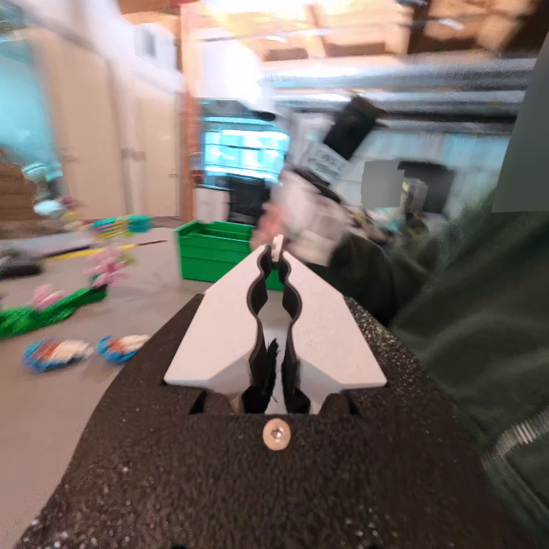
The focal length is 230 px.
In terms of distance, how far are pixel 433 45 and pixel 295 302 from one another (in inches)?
226.53

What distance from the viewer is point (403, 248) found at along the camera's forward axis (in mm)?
356

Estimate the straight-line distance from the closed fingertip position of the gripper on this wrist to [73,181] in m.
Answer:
4.589

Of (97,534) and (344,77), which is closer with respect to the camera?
(97,534)

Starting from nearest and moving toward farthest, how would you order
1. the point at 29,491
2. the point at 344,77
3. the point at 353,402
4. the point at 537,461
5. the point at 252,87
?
the point at 353,402 → the point at 537,461 → the point at 29,491 → the point at 344,77 → the point at 252,87

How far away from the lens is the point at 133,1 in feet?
10.184

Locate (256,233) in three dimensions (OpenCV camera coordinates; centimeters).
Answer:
(-1.8, -4.2, 23.7)

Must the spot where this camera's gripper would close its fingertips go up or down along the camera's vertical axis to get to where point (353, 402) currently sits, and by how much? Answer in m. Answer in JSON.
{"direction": "down", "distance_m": 0.048}

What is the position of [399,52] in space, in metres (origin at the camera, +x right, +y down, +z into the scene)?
(1.927, -3.433, 3.556)

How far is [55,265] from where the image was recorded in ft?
1.511

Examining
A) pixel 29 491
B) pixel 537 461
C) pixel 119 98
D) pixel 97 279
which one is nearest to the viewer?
pixel 537 461

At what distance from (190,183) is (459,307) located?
3.947m

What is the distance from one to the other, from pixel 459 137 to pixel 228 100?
489.6 cm

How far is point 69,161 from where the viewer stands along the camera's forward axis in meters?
3.290

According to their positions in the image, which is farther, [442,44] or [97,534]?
[442,44]

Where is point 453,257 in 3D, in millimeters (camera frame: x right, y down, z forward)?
(191, -18, 245)

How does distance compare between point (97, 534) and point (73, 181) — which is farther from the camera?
point (73, 181)

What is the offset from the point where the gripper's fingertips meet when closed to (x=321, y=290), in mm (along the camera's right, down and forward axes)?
(20, 22, -54)

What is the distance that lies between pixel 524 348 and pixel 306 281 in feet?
0.552

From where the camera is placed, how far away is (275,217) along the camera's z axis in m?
0.185

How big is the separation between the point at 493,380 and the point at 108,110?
508.2cm

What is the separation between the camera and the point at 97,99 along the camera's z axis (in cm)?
340.6

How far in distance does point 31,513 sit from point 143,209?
16.949 ft

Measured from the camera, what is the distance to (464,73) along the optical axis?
3389mm

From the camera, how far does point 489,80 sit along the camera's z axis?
11.107 feet

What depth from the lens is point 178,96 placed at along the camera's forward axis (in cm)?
459.2

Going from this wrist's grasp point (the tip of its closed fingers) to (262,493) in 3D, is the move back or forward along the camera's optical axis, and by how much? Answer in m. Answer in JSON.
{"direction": "back", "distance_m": 0.110}
